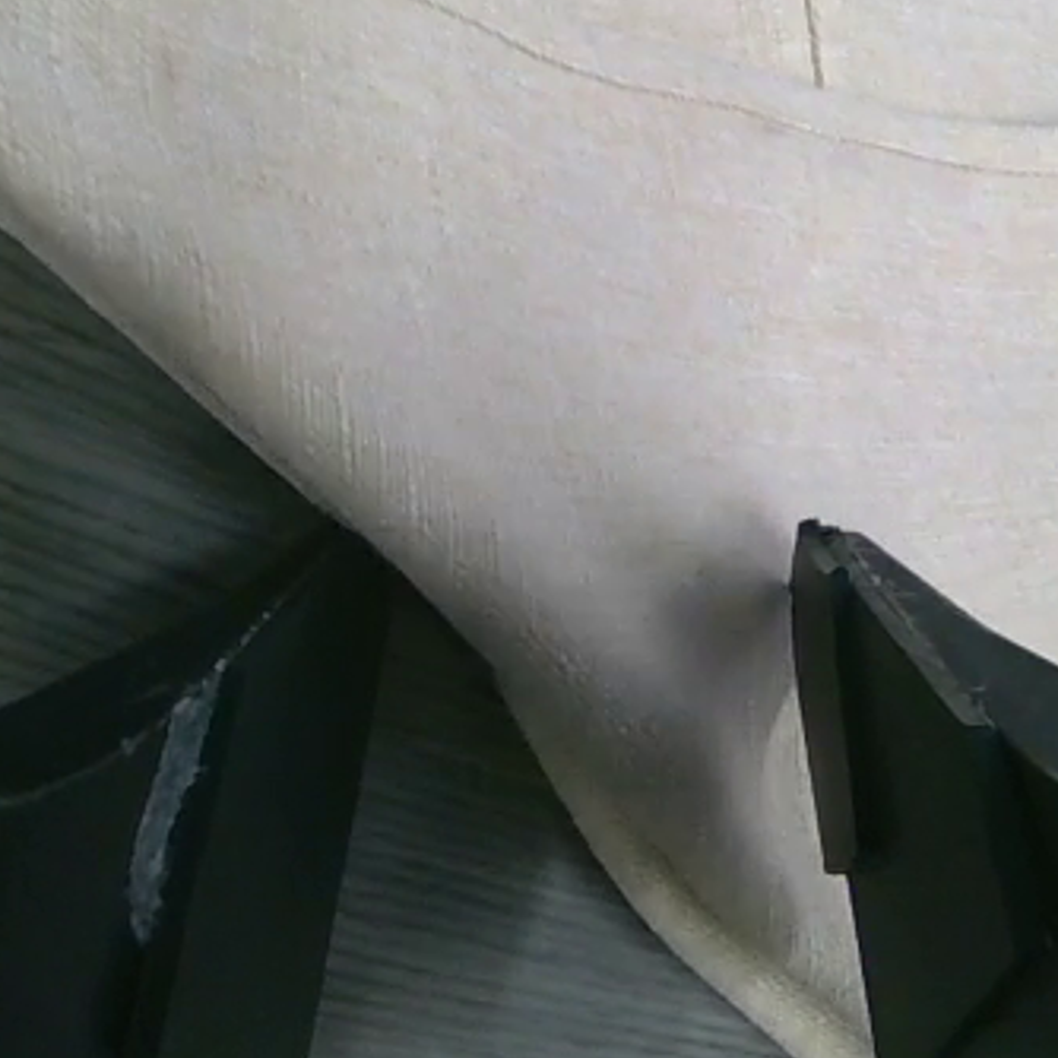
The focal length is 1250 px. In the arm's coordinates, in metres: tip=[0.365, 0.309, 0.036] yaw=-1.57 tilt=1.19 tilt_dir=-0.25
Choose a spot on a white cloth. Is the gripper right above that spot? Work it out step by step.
White cloth: pixel (650, 109)
Going straight down, the gripper lands at: (554, 572)
Gap right in the image ≈ 0.014 m
Gap up in the image ≈ 0.068 m
Image right, in the arm's axes = (cos(yaw), sin(yaw)) = (cos(-1.57), sin(-1.57)) = (0.001, -1.000)
Image up, in the arm's axes = (-sin(yaw), cos(yaw)) = (1.000, 0.001)
Move = gap right × image right + gap up × image up = 0.014 × (0.001, -1.000) + 0.068 × (1.000, 0.001) = (0.068, -0.014) m
Goal = tip + move = (0.365, 0.309) + (0.068, -0.014) = (0.433, 0.295) m
Length of the move = √(0.068² + (-0.014)²) = 0.069 m
Lined up (within 0.02 m)? 0.069 ≥ 0.02, so no
